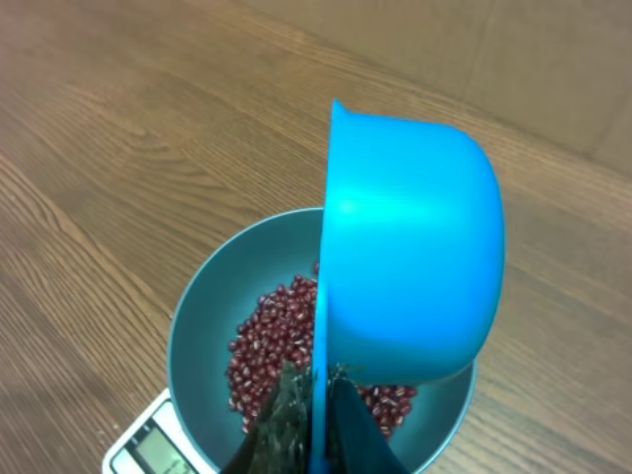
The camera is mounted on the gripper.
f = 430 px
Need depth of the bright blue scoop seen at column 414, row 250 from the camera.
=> about 9.4 cm
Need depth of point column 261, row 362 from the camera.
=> about 27.5 cm
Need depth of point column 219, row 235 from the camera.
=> about 39.7 cm
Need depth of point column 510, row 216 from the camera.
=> about 39.0 cm
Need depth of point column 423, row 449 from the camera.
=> about 21.4 cm
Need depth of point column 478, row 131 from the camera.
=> about 45.5 cm
